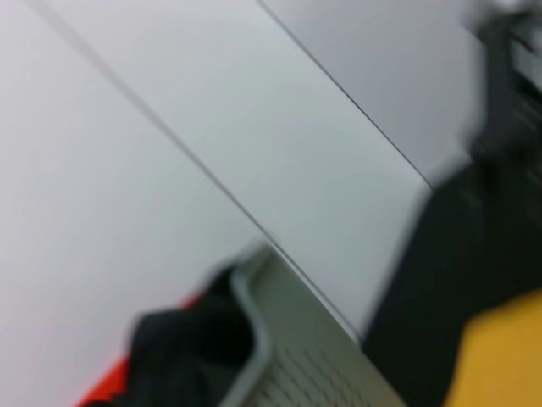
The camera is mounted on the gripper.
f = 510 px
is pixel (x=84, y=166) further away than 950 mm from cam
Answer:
No
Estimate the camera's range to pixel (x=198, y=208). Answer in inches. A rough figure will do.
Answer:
About 22 in
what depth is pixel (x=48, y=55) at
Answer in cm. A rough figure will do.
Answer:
About 55 cm
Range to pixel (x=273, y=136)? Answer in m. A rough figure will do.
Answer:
About 0.69 m
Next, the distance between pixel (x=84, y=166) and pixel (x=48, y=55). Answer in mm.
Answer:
About 135 mm
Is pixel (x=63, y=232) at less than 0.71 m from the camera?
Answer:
Yes
